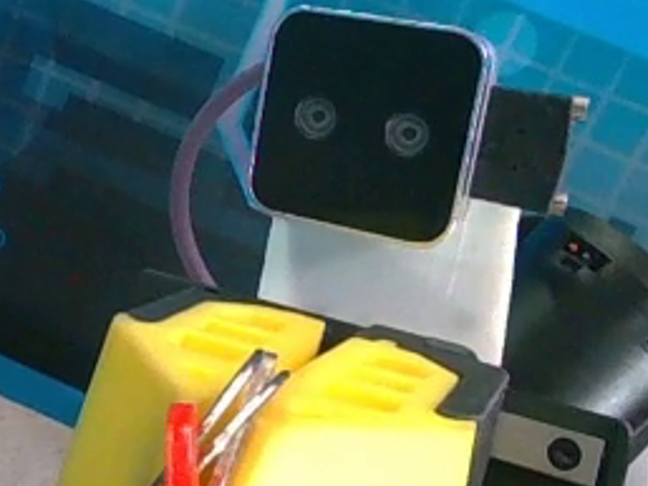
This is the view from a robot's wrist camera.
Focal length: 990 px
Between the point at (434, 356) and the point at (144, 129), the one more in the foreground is the point at (434, 356).
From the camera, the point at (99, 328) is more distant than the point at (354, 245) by twenty-three inches.
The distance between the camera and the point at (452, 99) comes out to seven inches.
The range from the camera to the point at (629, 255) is ten inches.
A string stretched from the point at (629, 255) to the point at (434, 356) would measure four inches.
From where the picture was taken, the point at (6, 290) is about thirty inches away.
